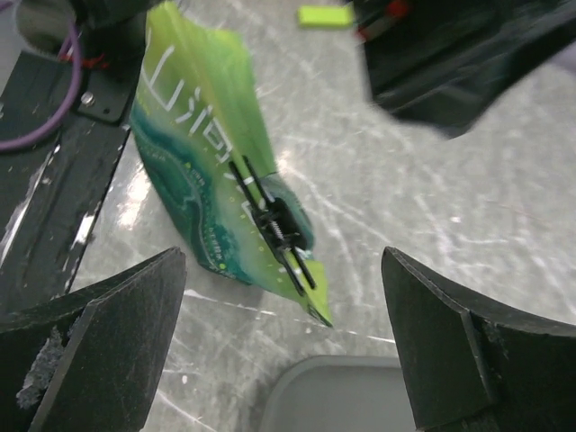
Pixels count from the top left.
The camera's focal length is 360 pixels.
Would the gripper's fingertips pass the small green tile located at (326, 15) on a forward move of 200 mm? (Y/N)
N
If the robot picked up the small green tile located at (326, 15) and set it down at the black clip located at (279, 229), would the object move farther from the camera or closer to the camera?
closer
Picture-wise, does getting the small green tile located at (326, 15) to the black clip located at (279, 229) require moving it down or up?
down
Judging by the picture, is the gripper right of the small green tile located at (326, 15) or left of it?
left
